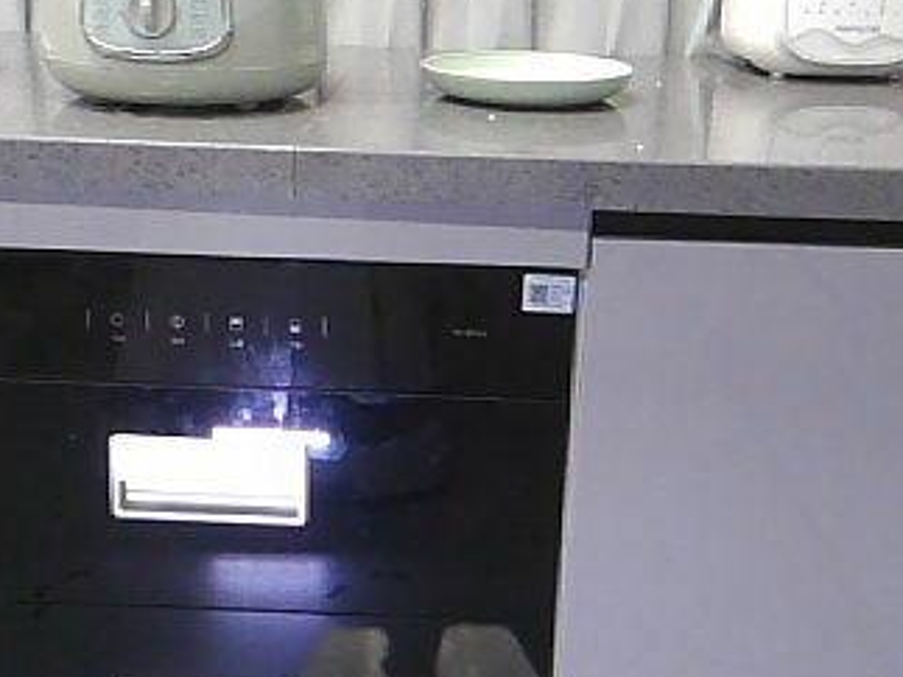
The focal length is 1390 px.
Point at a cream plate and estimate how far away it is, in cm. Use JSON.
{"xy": [479, 76], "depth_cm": 120.2}
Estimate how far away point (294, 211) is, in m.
1.056
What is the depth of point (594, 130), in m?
1.147
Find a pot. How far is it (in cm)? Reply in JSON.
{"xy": [143, 20], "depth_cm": 109.1}
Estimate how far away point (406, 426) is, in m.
1.123
